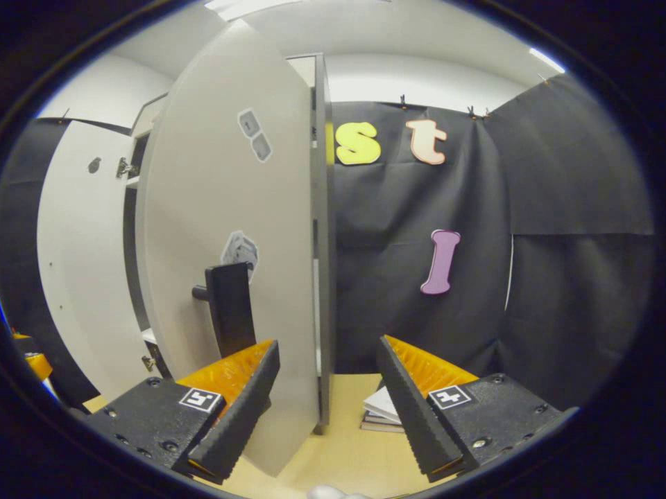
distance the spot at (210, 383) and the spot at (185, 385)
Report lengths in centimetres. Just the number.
1.4
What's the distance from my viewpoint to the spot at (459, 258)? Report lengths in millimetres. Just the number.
796
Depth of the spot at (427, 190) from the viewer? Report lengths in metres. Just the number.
0.810
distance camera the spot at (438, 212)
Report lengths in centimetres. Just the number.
80.7
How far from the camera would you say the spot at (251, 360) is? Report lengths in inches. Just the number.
4.3
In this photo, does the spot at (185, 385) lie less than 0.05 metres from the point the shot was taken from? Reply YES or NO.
NO.
